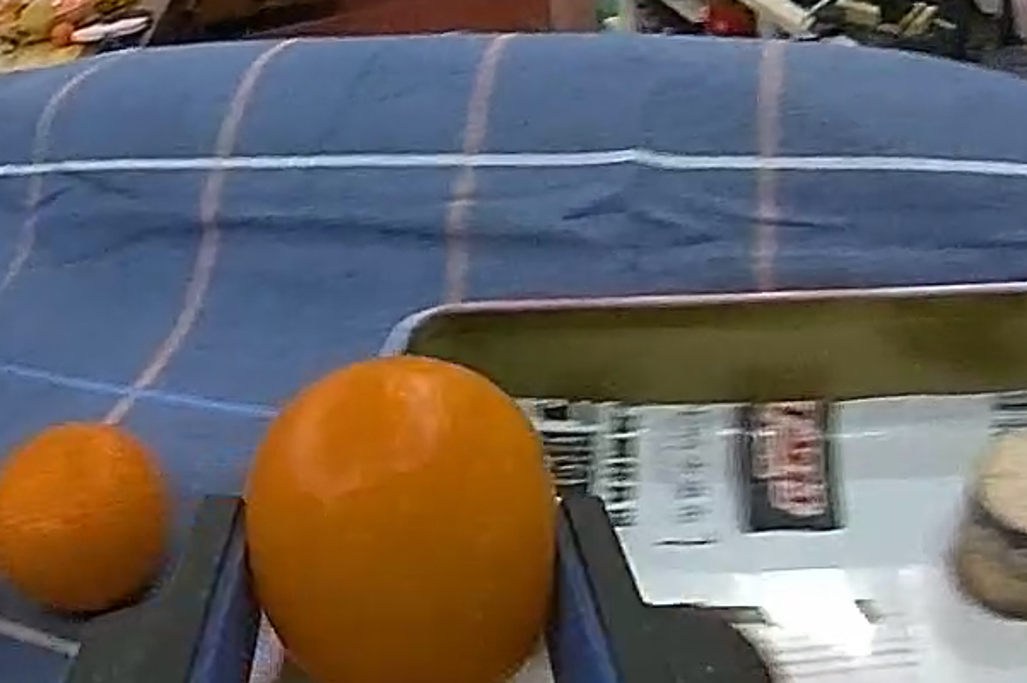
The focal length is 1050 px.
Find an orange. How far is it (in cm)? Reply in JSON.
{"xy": [402, 499], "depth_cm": 10.3}
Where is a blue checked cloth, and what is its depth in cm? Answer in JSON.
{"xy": [156, 238], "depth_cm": 36.3}
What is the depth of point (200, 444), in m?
0.29
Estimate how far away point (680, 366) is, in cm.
24.2
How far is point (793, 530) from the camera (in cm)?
22.0
